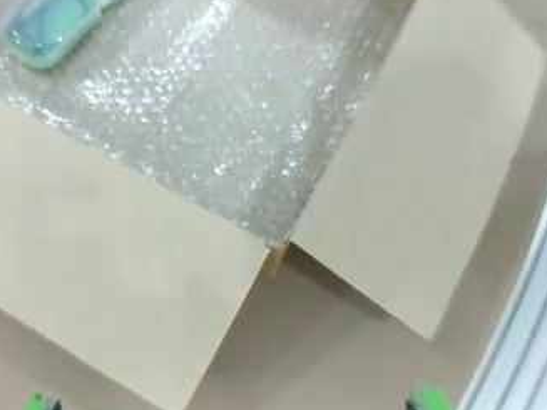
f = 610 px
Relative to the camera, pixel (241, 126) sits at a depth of forty-five centimetres.
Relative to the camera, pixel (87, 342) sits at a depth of thirty-seven centimetres.
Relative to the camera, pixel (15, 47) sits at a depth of forty-four centimetres.
